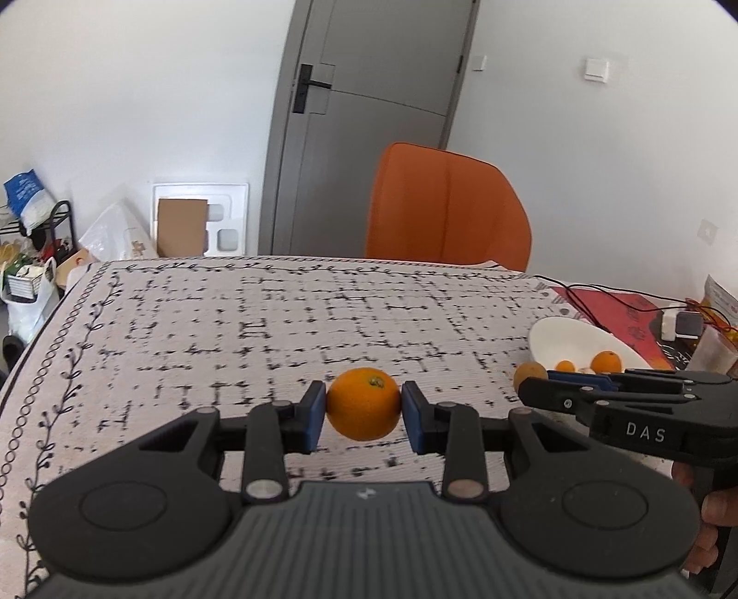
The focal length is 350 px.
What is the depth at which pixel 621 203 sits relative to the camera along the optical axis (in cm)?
78.3

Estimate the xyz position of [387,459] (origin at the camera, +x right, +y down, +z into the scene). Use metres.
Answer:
(0.015, 0.102, 0.215)

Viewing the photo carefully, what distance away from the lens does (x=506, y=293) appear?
46.9cm

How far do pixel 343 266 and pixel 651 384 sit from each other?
0.37 metres

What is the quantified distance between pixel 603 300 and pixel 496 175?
0.43 meters

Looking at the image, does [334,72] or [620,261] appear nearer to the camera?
[620,261]

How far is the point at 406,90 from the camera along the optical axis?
1416 mm

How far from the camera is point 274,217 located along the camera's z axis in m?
1.58

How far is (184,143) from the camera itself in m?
1.25

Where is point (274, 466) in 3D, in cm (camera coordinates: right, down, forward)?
(-2.0, 3.5, 6.7)

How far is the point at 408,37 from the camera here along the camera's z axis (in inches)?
49.39

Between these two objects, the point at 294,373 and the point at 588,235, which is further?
the point at 588,235

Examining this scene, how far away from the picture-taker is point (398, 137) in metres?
1.54

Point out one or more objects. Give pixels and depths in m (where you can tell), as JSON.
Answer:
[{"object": "white adapter", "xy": [669, 325]}, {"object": "patterned tablecloth", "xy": [277, 323], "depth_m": 0.317}, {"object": "orange chair", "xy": [448, 212], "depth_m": 0.799}, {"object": "plate", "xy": [568, 339], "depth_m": 0.356}]

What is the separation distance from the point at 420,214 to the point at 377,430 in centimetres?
65.2

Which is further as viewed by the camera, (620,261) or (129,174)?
(129,174)

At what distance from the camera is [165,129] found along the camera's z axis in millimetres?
1183

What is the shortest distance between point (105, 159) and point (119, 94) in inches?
12.39
